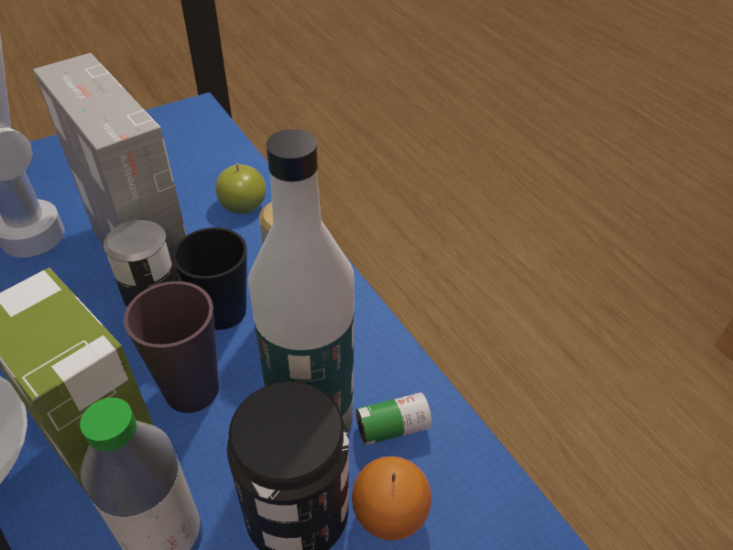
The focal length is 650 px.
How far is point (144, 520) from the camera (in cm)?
43.7
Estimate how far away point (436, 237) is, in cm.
205.4
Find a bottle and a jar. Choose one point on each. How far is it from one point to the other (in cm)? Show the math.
Bottle: at (302, 281), depth ≈ 43.4 cm
Jar: at (290, 467), depth ≈ 42.4 cm
Difference across the image ≈ 12.0 cm
Depth difference = 43.4 - 42.4 = 1.0 cm
Straight-line distance = √(difference across the image² + depth difference²) = √(12.0² + 1.0²) = 12.0 cm
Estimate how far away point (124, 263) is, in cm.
55.9
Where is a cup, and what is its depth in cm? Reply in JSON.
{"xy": [214, 259], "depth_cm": 67.3}
